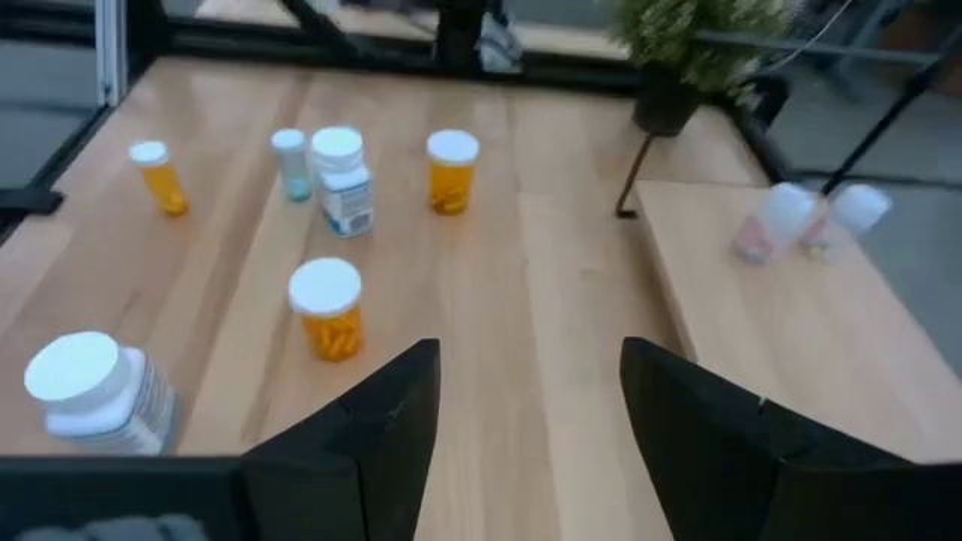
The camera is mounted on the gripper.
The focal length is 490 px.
Which direction word would mislead someone about where the white cap at (325, 278) is relative to the small bottle at (95, 382), right or left?
Options: left | right
Answer: left
With the gripper at the image centre, which of its sides is more likely to bump the white cap at (325, 278), right or left?
Options: left | right
Answer: left
